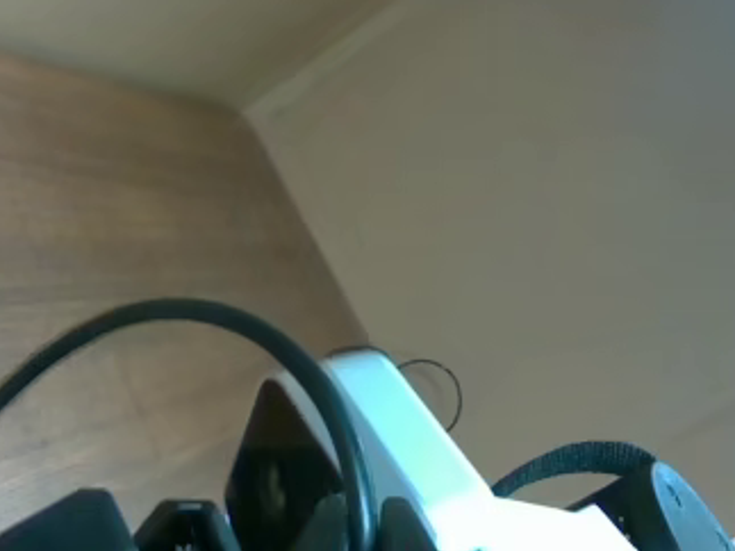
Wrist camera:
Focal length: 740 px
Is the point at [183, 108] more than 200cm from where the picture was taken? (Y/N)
N
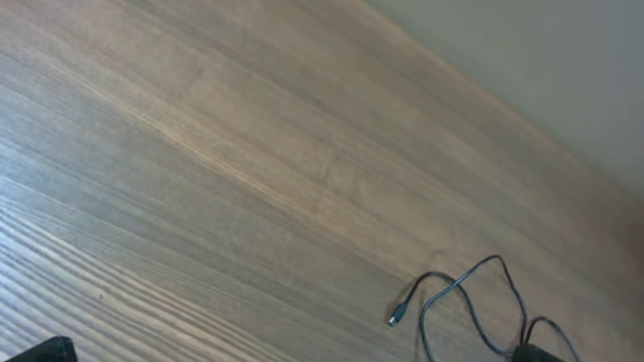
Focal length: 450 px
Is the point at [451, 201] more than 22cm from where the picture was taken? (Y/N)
Y
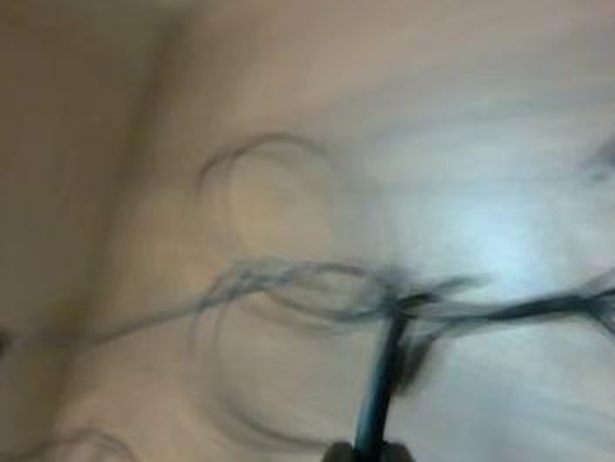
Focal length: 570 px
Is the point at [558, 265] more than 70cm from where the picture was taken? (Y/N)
N
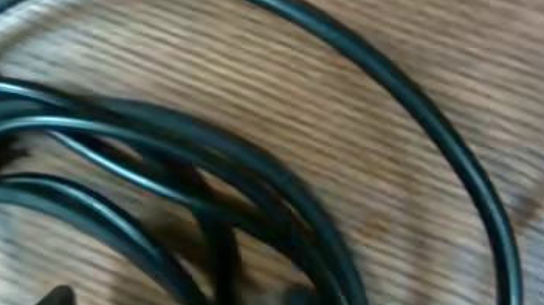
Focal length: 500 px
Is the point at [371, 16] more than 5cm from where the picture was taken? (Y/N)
Y
